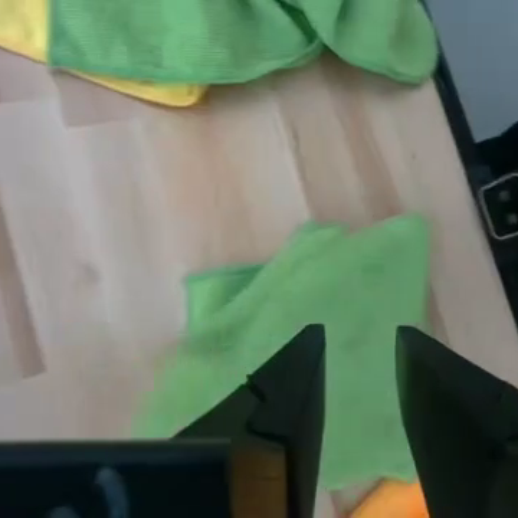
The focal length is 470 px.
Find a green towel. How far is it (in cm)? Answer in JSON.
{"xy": [207, 42], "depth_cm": 29.8}
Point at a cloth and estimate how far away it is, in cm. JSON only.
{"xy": [6, 22], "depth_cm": 26.7}
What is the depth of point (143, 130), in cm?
29.0
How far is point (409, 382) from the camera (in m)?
0.092
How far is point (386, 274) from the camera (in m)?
0.335
